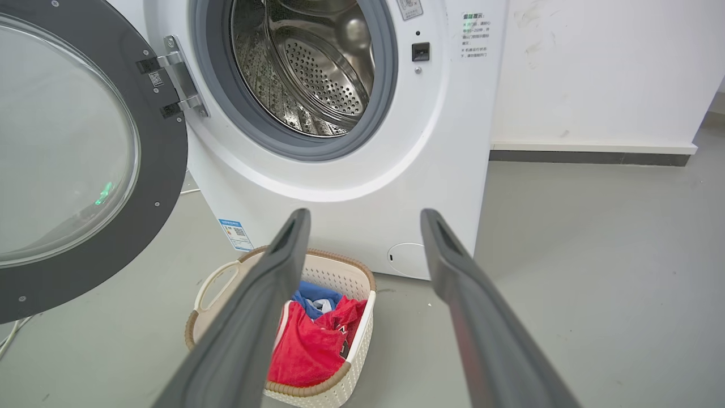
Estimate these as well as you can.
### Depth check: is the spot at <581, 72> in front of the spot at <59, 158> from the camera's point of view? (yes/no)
No.

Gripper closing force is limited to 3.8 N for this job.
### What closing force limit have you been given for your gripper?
My gripper's closing force is limited to 3.8 N.

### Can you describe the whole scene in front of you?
A white front-loading washing machine stands on a grey floor with its round door swung open to the left, showing an empty-looking metal drum. In front of it is a light-coloured basket with a brown rim, holding red and blue fabric. Two grey gripper fingers reach into the view from the bottom.

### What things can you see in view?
I can see a washing machine, a basket of clothes, a wall, a grey floor and two gripper fingers.

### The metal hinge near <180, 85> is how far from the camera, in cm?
49.1 cm.

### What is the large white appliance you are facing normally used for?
It is normally used for washing clothes and other laundry.

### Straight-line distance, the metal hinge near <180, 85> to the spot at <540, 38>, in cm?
90.9 cm.

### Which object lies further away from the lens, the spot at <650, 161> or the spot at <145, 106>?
The spot at <650, 161>.

